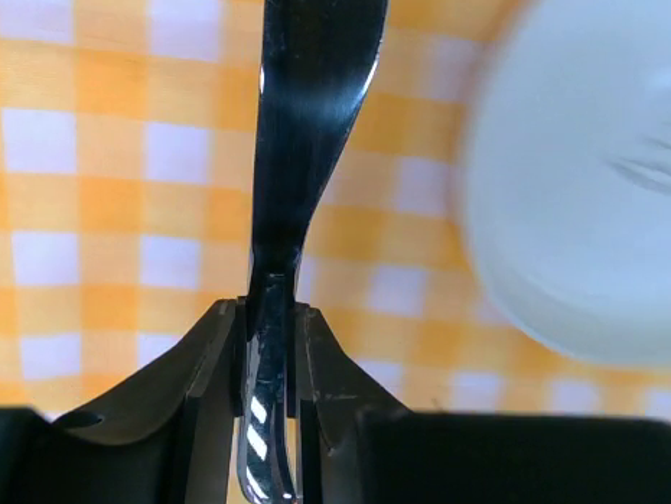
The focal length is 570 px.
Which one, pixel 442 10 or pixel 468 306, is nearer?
pixel 442 10

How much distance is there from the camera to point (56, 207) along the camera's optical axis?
0.220 metres

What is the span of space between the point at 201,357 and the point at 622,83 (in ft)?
0.674

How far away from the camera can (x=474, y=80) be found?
0.223 m

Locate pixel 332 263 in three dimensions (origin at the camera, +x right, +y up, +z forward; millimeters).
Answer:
(-2, -5, 254)

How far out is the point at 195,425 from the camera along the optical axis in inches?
2.89

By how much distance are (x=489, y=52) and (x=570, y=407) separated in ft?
0.620

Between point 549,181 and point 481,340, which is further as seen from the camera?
point 481,340

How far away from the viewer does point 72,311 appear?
24.4 centimetres

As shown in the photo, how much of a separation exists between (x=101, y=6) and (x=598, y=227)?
222 millimetres

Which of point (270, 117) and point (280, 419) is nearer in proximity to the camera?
point (270, 117)

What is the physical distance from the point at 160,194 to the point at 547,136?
15.9cm

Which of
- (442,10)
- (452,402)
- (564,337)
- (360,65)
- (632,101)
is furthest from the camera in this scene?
(452,402)

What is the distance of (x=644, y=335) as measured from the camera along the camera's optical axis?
28.0 cm

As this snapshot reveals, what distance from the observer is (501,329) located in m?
0.279

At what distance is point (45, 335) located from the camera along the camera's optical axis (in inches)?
9.67

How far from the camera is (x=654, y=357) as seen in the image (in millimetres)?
277

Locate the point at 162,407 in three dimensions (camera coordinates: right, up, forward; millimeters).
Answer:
(-25, -22, 79)

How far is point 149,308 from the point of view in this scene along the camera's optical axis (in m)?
0.253

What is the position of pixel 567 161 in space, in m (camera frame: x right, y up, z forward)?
(0.096, 0.038, 0.243)

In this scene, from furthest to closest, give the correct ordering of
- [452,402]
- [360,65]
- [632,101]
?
1. [452,402]
2. [632,101]
3. [360,65]

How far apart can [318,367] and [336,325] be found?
170 millimetres

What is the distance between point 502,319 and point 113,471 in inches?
9.93
